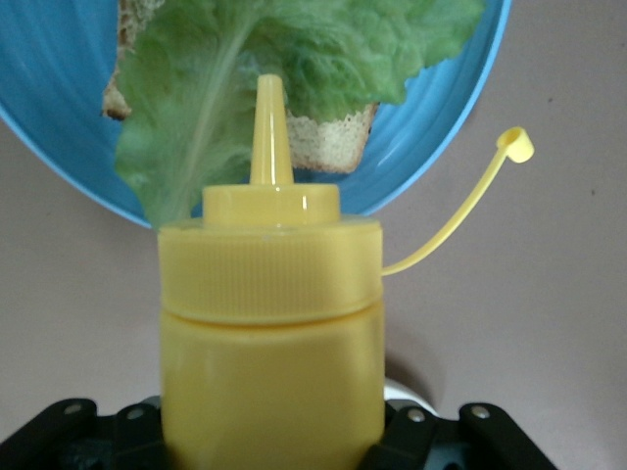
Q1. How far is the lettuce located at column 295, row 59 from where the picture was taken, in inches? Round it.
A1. About 5 in.

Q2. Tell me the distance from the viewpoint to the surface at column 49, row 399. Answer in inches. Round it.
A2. About 11 in.

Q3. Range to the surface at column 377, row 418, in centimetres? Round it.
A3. About 10 cm.

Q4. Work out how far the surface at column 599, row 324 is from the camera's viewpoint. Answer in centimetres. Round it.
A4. About 26 cm.

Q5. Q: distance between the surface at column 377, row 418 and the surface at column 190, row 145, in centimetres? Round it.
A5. About 11 cm.

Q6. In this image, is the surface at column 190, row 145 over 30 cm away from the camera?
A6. No.

